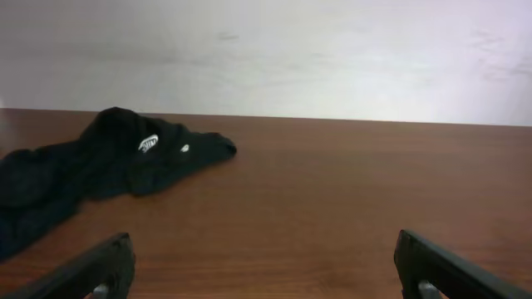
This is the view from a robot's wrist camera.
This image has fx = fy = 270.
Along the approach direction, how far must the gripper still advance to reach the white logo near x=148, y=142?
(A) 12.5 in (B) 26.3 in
(A) 12.5 in
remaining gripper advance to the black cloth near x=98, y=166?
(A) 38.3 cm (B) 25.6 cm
(B) 25.6 cm
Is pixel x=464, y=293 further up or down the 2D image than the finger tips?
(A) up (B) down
(B) down
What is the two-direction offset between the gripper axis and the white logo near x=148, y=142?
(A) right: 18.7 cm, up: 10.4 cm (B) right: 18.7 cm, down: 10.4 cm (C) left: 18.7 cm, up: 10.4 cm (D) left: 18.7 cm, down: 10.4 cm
(D) left: 18.7 cm, down: 10.4 cm
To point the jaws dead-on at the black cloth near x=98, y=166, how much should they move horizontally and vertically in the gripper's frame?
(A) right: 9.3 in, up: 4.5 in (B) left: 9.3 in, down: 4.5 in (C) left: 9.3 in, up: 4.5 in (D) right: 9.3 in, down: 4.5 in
(B) left: 9.3 in, down: 4.5 in
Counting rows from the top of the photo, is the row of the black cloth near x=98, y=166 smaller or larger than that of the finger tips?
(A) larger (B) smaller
(B) smaller
